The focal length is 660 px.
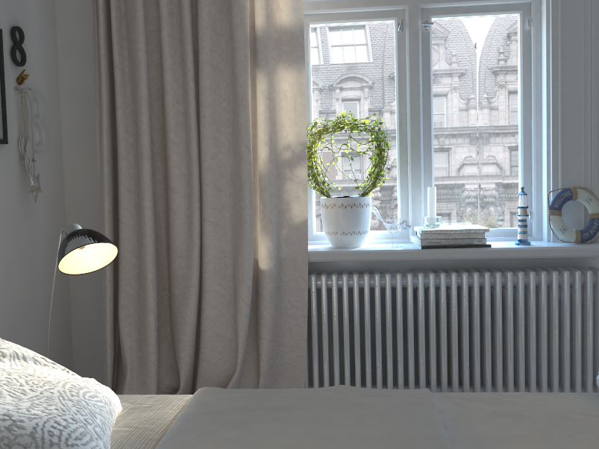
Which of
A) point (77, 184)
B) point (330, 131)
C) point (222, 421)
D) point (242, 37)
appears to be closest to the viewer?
point (222, 421)

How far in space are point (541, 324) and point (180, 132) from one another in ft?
5.30

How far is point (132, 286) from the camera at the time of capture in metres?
2.61

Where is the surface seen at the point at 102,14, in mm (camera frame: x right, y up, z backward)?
(-770, 821, -2576)

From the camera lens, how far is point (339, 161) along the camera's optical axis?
115 inches

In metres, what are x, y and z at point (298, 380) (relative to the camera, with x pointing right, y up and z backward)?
(-0.01, -0.63, -2.67)

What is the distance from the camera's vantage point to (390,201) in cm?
291

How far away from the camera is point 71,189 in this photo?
9.52 feet

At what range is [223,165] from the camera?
260cm

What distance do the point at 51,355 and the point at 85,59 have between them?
1.27 meters

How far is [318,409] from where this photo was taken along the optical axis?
4.14 ft

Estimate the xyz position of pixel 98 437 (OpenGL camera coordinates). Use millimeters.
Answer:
(-330, -350, -1083)

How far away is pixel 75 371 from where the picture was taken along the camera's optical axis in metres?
2.96

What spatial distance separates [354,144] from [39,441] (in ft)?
6.98

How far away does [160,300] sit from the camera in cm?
266

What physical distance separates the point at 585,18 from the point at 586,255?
3.11 ft

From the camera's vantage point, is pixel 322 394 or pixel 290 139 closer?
pixel 322 394

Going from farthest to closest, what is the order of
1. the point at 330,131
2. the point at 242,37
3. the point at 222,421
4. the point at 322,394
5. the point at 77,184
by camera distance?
1. the point at 77,184
2. the point at 330,131
3. the point at 242,37
4. the point at 322,394
5. the point at 222,421

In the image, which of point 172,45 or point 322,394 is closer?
point 322,394

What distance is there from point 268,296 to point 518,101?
4.43 feet

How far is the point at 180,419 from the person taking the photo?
1.30m

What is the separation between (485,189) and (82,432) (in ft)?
7.23

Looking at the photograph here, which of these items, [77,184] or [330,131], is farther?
[77,184]
